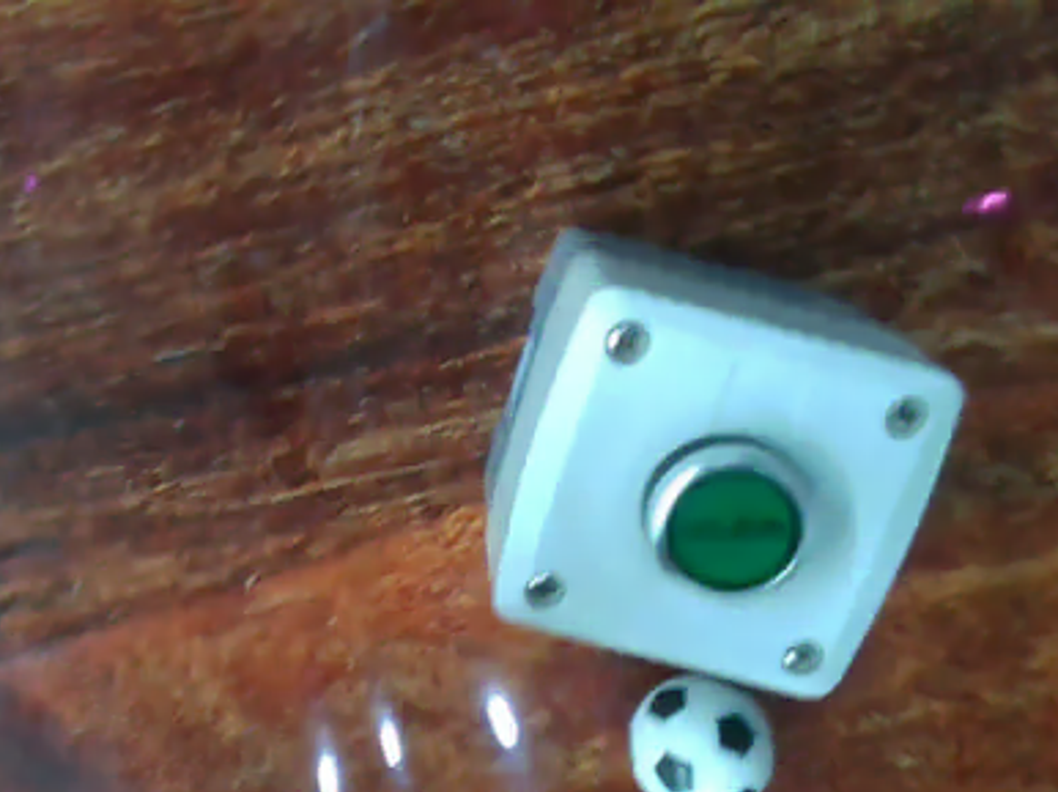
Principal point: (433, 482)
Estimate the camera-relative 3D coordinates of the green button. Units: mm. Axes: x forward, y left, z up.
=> 221, -54, -10
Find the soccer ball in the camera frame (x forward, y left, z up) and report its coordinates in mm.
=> 298, -65, -61
